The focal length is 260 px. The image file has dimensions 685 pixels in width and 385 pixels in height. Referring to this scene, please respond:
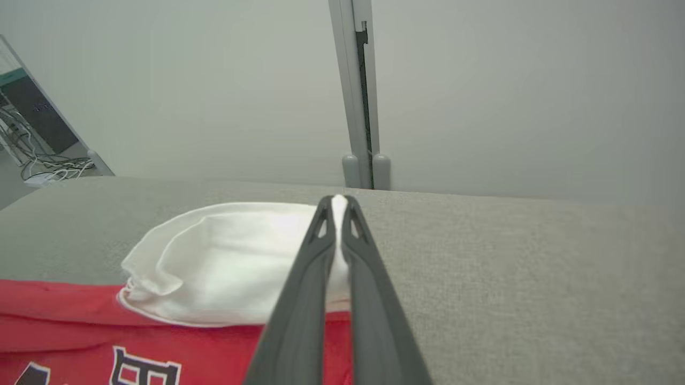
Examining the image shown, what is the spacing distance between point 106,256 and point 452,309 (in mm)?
366

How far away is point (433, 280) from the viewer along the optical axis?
0.22m

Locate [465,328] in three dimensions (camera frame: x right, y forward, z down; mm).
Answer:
(89, 185, 100)

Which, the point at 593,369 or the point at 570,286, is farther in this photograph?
the point at 570,286

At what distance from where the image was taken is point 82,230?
341mm

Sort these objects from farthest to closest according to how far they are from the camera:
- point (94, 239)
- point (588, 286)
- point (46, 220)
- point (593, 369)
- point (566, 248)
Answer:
point (46, 220)
point (94, 239)
point (566, 248)
point (588, 286)
point (593, 369)

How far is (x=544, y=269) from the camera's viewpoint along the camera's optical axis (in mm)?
215

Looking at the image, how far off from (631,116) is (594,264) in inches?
13.32

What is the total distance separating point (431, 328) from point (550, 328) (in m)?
0.08

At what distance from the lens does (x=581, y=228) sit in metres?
0.24

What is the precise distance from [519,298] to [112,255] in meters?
0.41

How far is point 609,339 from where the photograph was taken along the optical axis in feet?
0.55

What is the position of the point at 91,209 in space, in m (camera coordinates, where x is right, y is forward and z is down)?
(-0.374, 0.379, 0.031)

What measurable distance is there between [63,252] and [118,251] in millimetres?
85

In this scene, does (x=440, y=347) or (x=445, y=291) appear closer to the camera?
(x=440, y=347)

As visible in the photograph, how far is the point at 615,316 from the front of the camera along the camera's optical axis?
0.587 ft

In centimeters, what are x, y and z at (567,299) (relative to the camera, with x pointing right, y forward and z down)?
(17.4, 19.4, 8.5)

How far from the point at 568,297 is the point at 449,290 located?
0.295ft

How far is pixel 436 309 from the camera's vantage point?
0.20 m

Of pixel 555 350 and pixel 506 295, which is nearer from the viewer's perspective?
pixel 555 350

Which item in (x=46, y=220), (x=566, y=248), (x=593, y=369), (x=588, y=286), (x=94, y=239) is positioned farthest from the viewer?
(x=46, y=220)

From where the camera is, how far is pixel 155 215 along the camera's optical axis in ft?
1.15

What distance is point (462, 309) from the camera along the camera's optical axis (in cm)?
19.6
